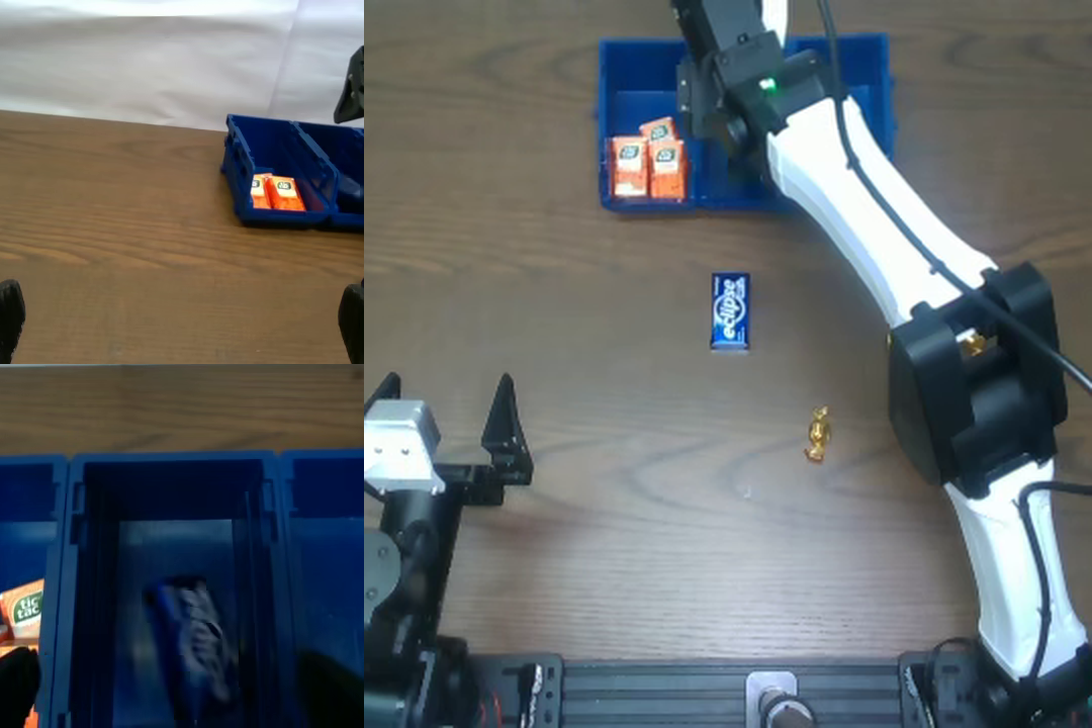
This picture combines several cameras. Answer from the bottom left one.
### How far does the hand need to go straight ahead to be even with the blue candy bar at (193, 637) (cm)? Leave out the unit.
5.7

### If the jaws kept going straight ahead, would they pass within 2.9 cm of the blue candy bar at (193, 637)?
no

